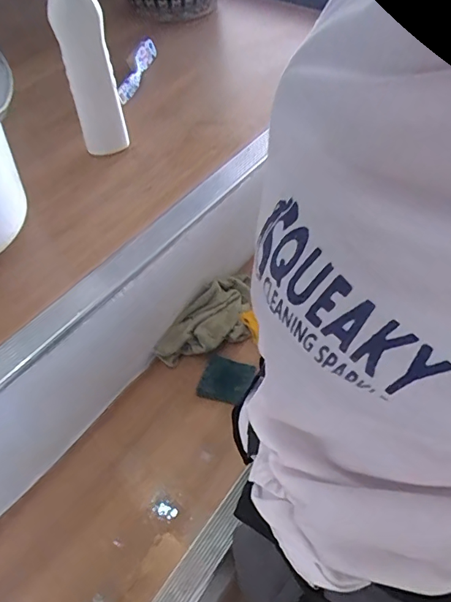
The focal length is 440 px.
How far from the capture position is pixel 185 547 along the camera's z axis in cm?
56.1

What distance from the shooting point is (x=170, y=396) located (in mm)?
683

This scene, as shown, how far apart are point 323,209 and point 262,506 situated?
250mm

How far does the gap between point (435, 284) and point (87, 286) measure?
489 millimetres

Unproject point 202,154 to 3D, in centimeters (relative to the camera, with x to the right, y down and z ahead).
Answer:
(-3.7, -23.8, 71.9)

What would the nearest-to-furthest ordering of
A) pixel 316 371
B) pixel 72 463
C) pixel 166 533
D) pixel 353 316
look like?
pixel 353 316 < pixel 316 371 < pixel 166 533 < pixel 72 463

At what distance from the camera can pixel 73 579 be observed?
1.792 feet

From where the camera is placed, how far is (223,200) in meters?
0.671

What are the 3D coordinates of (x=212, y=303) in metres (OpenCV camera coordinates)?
(-0.021, 0.005, 0.734)

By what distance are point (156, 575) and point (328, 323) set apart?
0.519m

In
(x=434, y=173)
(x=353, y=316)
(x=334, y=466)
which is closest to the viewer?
(x=434, y=173)

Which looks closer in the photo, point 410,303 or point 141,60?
point 410,303

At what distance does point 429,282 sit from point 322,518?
0.175 m

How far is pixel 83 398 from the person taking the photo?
0.611 m

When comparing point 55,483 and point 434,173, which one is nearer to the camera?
point 434,173

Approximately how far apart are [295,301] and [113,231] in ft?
1.602

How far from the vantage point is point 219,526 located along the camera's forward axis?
0.570m

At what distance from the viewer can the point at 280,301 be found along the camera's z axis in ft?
0.594

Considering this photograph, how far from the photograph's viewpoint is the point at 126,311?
59.4 cm

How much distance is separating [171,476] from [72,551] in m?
0.151

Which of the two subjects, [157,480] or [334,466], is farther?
[157,480]

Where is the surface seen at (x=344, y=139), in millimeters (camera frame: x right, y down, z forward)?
(43, -59, 161)

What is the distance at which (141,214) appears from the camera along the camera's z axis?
25.13 inches
